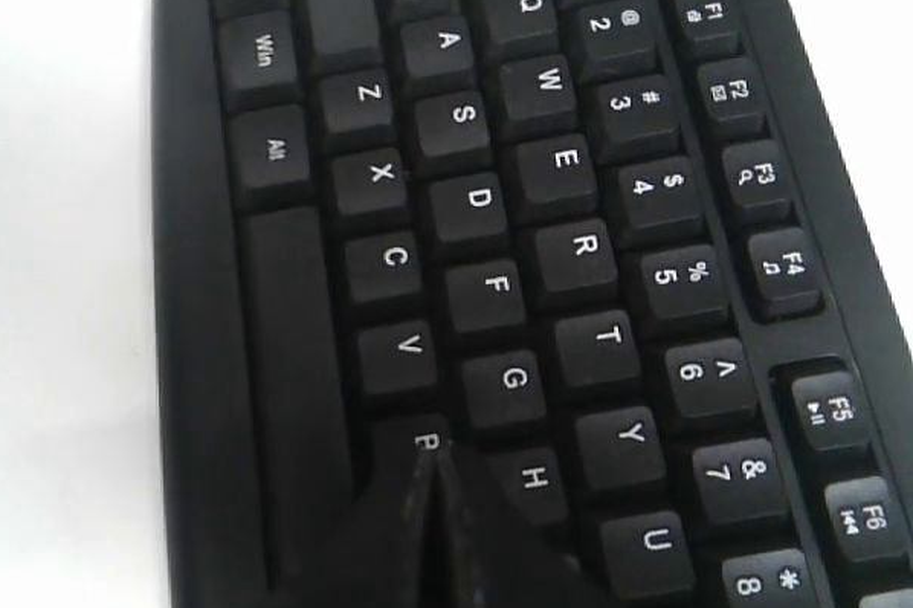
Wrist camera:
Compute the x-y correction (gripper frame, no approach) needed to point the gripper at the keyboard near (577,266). Go 29 millimetres right and 33 millimetres up.
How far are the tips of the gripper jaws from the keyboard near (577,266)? Around 60 millimetres, I'd say.
